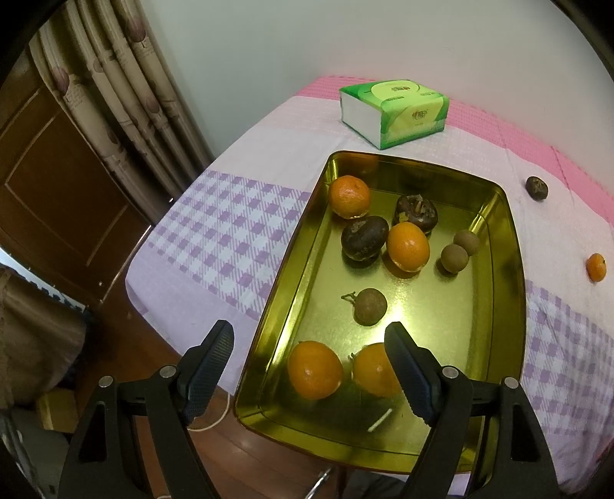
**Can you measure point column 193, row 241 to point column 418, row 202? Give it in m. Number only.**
0.237

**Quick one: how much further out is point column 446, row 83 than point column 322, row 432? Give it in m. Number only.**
0.185

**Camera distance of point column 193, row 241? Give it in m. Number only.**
0.248

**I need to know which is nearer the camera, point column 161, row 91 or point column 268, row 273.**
point column 268, row 273

